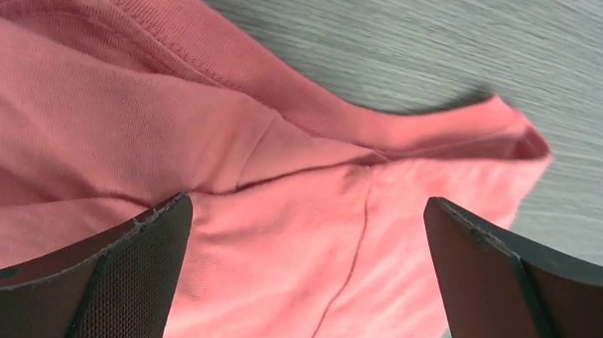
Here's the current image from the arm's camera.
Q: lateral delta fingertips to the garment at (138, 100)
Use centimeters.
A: left by 6.2 cm
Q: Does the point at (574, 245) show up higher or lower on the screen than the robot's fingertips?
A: lower
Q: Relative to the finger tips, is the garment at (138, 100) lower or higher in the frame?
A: higher
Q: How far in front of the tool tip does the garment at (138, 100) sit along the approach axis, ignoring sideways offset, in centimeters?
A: 2.3 cm
